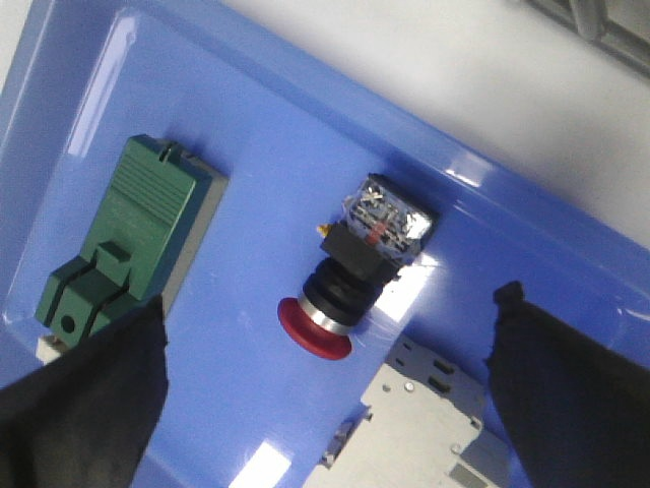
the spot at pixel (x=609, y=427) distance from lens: 7cm
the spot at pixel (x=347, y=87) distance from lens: 20cm
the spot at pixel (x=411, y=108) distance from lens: 22cm
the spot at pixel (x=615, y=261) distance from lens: 18cm
